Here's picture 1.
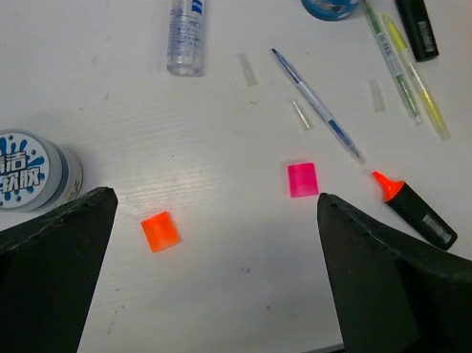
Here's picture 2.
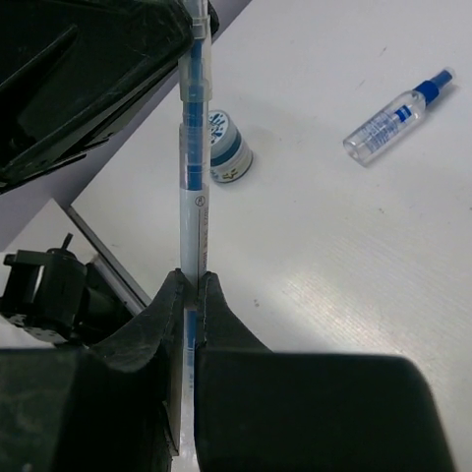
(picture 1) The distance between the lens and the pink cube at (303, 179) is 35.7 centimeters.
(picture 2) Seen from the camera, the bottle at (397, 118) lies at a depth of 40.2 centimeters.
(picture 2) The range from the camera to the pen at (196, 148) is 12.0 centimeters.
